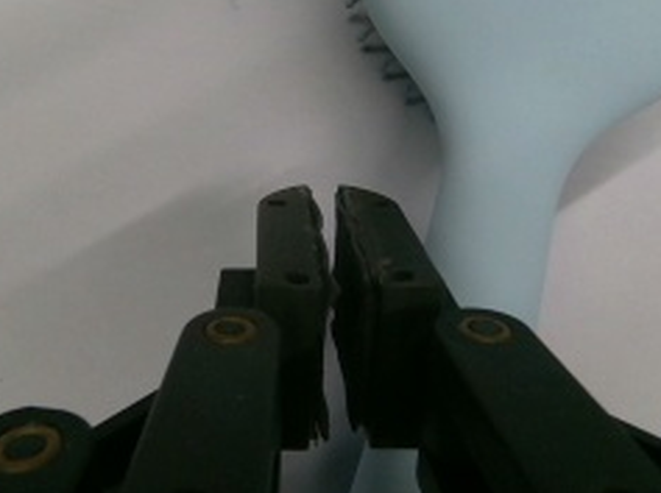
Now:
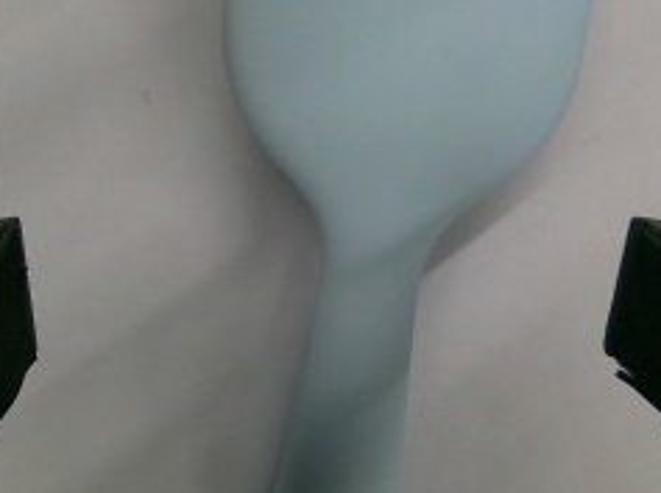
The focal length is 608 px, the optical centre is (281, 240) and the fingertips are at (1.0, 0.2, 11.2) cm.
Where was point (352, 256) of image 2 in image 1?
[491, 154]
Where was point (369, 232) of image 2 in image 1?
[512, 131]
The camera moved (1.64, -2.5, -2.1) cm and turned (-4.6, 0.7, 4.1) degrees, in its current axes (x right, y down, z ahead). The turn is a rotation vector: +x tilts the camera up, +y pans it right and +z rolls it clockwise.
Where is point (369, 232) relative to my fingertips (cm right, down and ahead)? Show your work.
Match in image 1: (512, 131)
Lens distortion: small
Corrected for the turn = (512, 131) rotated by (4.6, -0.7, -4.1) degrees = (498, 64)
Parallax in y = 64 − 232 = -168 px
Pixels from centre = 64 − 240 = -176 px
Depth = (focal length × move down − pixels from centre × move ahead) ÷ parallax = (608 × (-2.5) − (-176) × (-2.1)) ÷ (-168) = (-1520 − 369.6) ÷ (-168) = -1889.6 ÷ (-168) = 11.2 cm
Right of the camera = (x − centre x) × depth ÷ focal length = (369 − 281) × 11.2 ÷ 608 = 1.6 cm
Down from the camera = (y − centre y) × depth ÷ focal length = (232 − 240) × 11.2 ÷ 608 = -0.1 cm
From the fingertips = (right, down, depth) − fingertips = (1.6, -0.1, 11.2) − (1.0, 0.2, 11.2) = (0.6, -0.3, 0.0) cm
If I closed now, would that point be between the fingertips? yes
